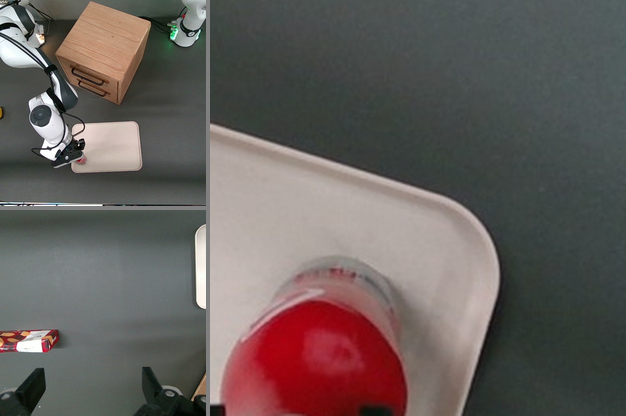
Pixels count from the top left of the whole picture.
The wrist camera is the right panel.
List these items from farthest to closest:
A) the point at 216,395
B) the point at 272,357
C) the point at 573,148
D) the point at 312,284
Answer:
the point at 573,148 → the point at 216,395 → the point at 312,284 → the point at 272,357

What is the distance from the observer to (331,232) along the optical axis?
32.7 cm

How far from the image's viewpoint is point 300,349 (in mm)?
166

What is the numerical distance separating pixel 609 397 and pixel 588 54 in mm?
152

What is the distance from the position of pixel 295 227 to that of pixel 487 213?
85 mm

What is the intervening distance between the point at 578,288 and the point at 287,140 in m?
0.14

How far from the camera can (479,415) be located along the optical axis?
0.32 metres

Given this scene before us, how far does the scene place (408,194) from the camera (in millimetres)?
329

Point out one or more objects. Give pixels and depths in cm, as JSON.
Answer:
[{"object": "coke bottle", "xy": [312, 374], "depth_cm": 16.0}]

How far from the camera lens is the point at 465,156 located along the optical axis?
13.23 inches

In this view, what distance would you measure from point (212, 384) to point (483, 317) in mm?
121

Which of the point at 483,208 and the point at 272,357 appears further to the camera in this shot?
the point at 483,208

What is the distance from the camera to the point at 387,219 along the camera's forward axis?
1.081 feet

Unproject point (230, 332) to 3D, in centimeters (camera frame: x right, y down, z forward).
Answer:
(-8.3, 5.5, 31.8)

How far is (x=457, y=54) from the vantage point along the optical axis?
1.119 ft

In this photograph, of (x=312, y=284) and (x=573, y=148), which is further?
(x=573, y=148)

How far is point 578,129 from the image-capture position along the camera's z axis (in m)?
0.34

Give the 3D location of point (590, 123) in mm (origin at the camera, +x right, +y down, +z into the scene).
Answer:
(76, -38, 342)
